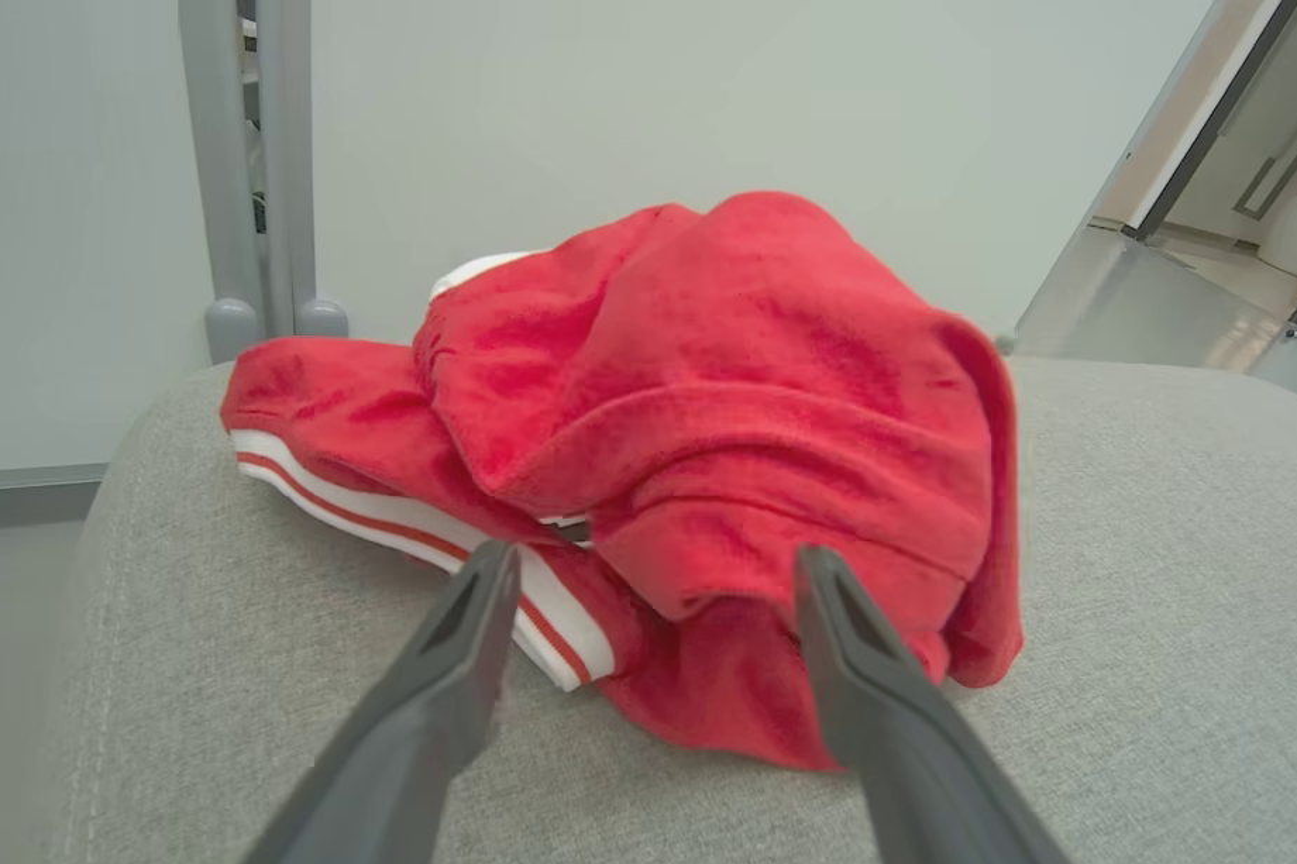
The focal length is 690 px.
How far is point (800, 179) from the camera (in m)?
0.66
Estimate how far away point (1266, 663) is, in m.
0.27
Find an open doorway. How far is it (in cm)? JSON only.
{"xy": [1265, 183], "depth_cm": 318.7}
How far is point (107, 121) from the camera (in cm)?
43.0
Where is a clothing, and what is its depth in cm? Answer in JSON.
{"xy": [716, 382], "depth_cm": 12.3}
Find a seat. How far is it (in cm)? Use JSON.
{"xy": [1138, 706], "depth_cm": 23.8}
